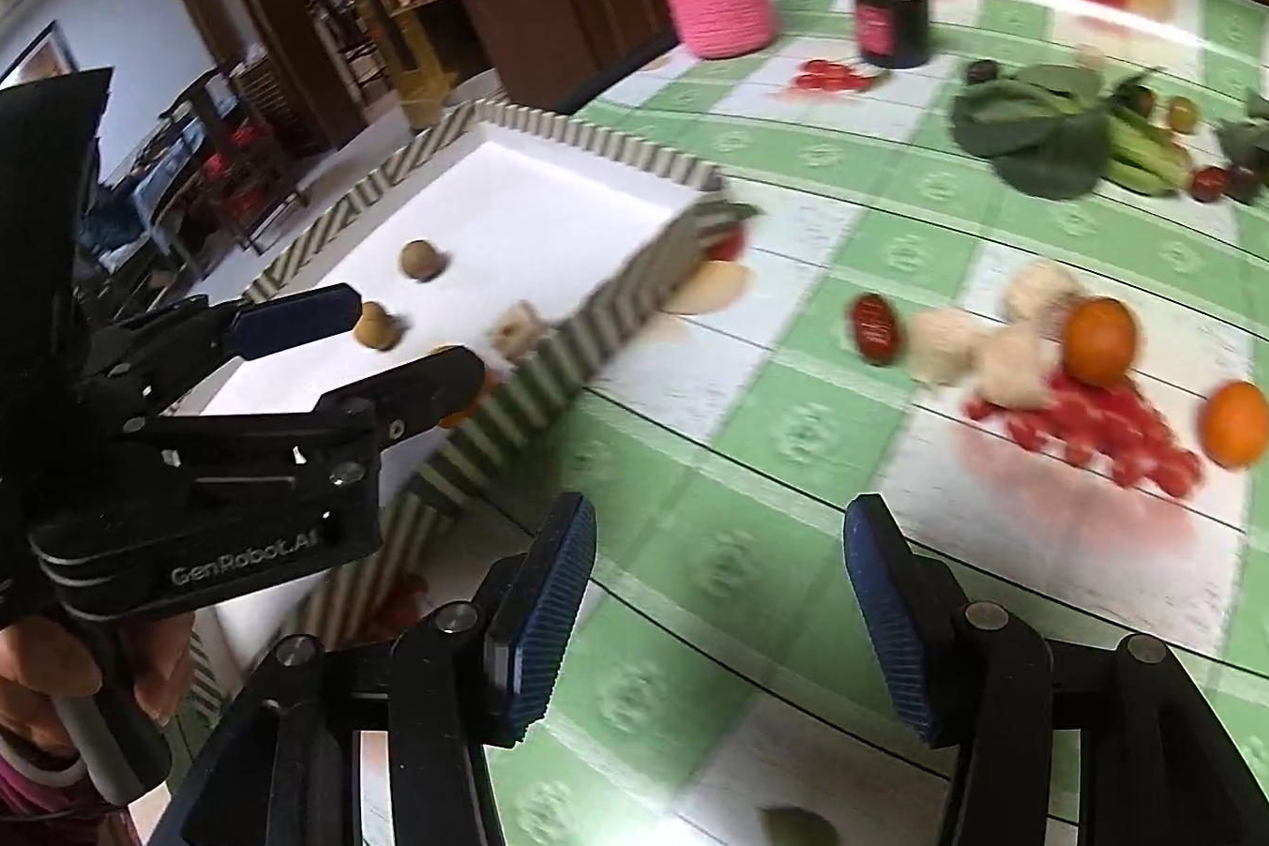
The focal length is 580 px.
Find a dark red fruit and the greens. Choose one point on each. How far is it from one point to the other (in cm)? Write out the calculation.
Dark red fruit: pixel (875, 328), depth ≈ 20.1 cm
Greens: pixel (1039, 134), depth ≈ 24.0 cm
Gap in the image plane ≈ 14.5 cm
Depth gap = 24.0 - 20.1 = 3.9 cm
Distance = √(gap in the image plane² + depth gap²) = √(14.5² + 3.9²) = 15.0 cm
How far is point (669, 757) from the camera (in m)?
0.136
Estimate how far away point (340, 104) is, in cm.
288.2
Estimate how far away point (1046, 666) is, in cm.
6.1
